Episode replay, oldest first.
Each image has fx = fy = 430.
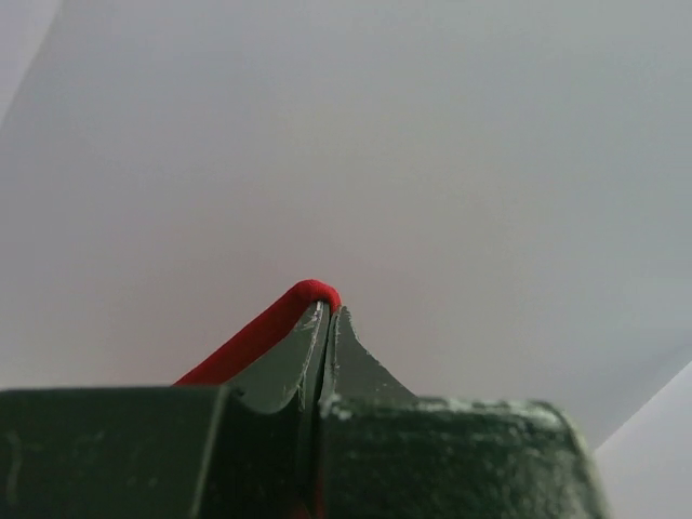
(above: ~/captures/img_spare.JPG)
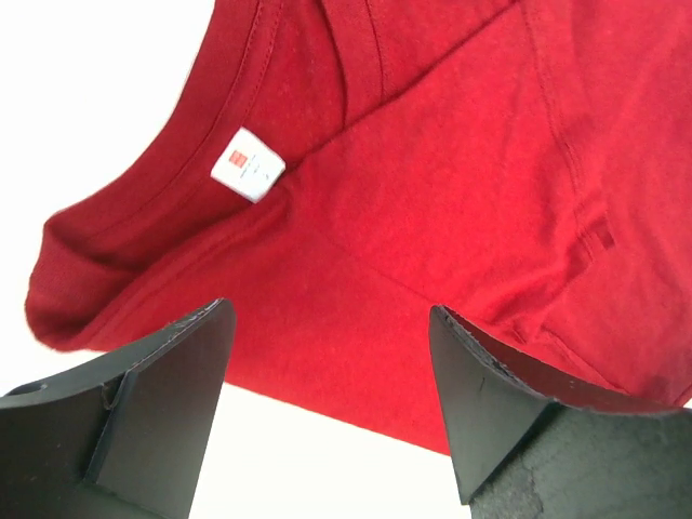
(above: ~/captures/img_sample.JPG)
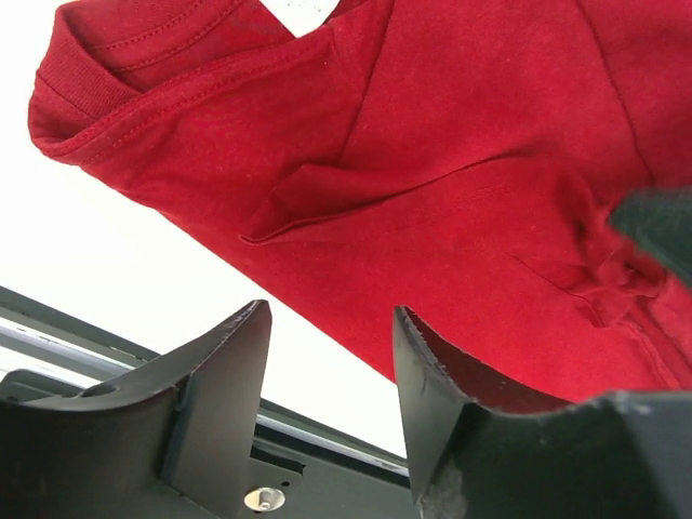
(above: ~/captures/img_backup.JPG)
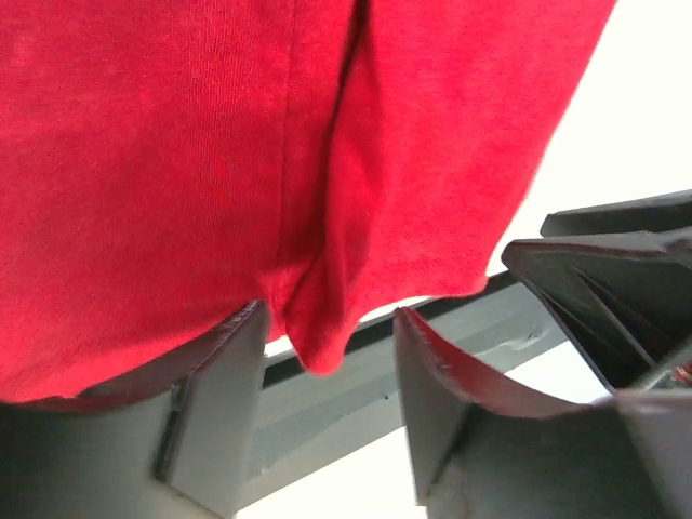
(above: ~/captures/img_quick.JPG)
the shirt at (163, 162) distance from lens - 11.2 cm
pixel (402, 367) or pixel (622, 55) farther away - Pixel (622, 55)
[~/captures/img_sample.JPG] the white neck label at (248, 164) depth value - 18.9 cm
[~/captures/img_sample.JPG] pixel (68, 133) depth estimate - 15.8 cm
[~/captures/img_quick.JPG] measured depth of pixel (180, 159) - 11.3 cm
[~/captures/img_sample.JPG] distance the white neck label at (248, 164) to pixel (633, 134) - 24.9 cm
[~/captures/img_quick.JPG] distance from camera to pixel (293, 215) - 14.5 cm
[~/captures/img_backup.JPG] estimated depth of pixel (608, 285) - 23.2 cm
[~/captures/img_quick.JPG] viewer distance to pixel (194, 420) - 7.7 cm
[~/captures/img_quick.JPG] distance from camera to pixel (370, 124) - 12.6 cm
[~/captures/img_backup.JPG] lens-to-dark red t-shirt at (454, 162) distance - 19.5 cm
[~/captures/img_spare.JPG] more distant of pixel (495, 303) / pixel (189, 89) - Pixel (495, 303)
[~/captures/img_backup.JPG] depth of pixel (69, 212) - 19.5 cm
